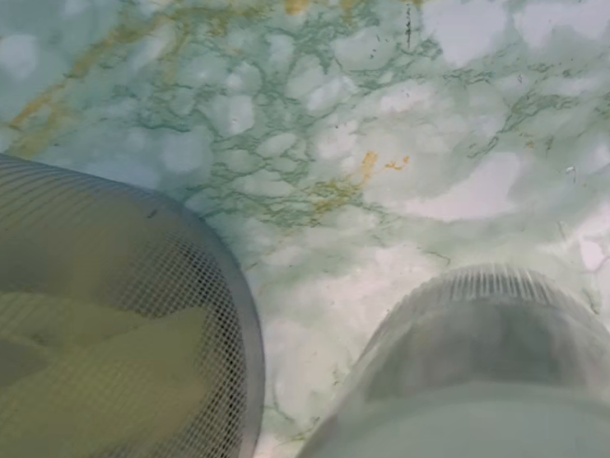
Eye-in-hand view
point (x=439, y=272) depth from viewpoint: 28.6cm
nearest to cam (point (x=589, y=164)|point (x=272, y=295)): Point (x=589, y=164)
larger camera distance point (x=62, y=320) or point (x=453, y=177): Point (x=453, y=177)
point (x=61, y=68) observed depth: 39.4cm
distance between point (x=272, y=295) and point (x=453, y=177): 11.7cm
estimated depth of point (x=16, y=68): 40.8cm
